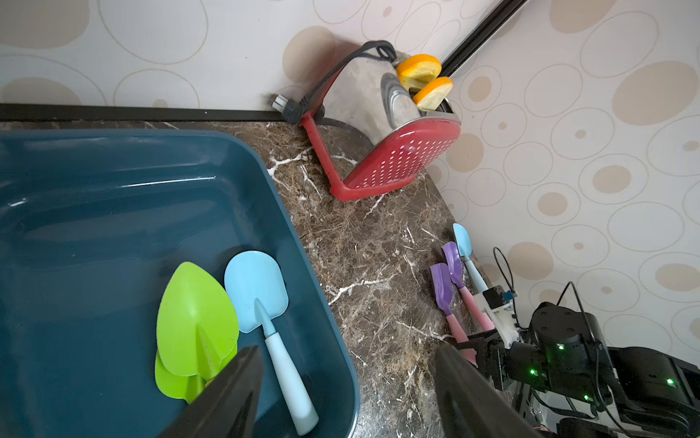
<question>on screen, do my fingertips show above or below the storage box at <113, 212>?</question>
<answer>Below.</answer>
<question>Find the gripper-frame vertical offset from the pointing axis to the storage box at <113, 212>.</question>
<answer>Down by 24 millimetres.</answer>
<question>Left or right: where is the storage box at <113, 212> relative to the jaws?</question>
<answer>Left.</answer>
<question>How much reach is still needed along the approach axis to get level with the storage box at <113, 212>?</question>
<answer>174 millimetres.</answer>
